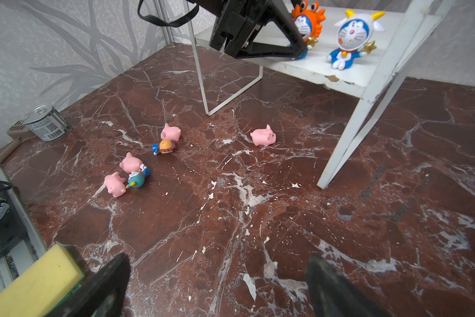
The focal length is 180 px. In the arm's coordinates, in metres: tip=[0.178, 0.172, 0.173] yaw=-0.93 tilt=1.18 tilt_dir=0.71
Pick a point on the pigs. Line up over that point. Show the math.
Pigs: pixel (262, 135)
Where the gripper would land: (235, 297)
Offset right in the image: about 0.074 m
Offset up in the image: about 0.234 m
Image right, in the arm's axes = (cos(yaw), sin(yaw)) = (cos(-0.93), sin(-0.93)) = (0.598, -0.802)
Image up, in the arm's axes = (-sin(yaw), cos(yaw)) = (0.802, 0.598)
Move = offset right * image right + offset up * image up = 0.074 * (0.598, -0.802) + 0.234 * (0.802, 0.598) = (0.232, 0.081) m
New position = tip + move = (0.178, 0.172) + (0.232, 0.081) = (0.410, 0.253) m
Distance to move = sqrt(0.232^2 + 0.081^2) = 0.246 m
Lined up before moving (within 0.02 m)? 0.246 >= 0.02, so no
